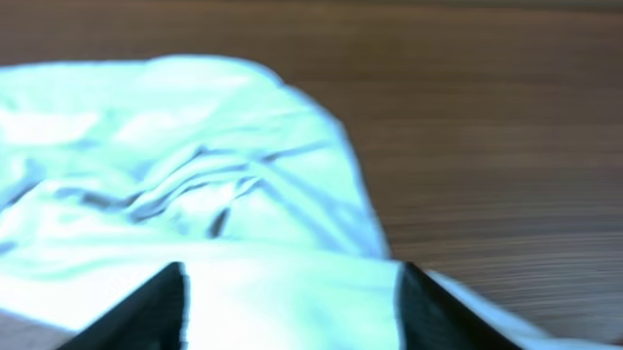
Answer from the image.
<question>Which way is the fabric located at <118, 167> from the fingertips, left or right, and how far? (Unit: cm) A rough figure will do.</question>
<answer>12 centimetres left.</answer>
<question>Tell me the distance from the viewpoint to the fabric located at <118, 167>. (Unit: cm) A rough figure will do.</question>
<answer>About 26 centimetres.</answer>
